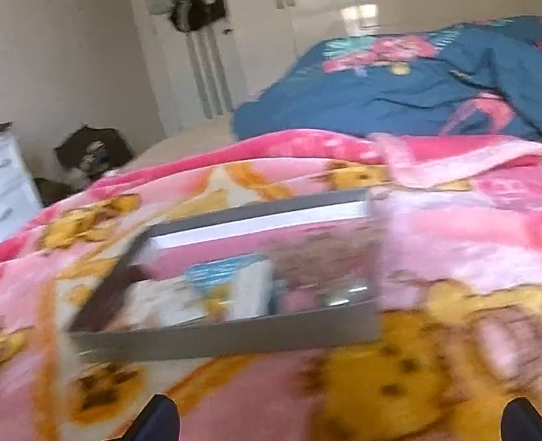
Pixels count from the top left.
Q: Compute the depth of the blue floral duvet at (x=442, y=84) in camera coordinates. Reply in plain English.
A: The blue floral duvet at (x=442, y=84) is at a depth of 63.2 centimeters.
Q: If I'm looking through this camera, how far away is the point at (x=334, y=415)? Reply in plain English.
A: Along the camera's viewing axis, the point at (x=334, y=415) is 23.3 centimeters out.
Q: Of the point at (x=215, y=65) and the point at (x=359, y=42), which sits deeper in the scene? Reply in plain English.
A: Of the point at (x=215, y=65) and the point at (x=359, y=42), the one farther from the camera is the point at (x=215, y=65).
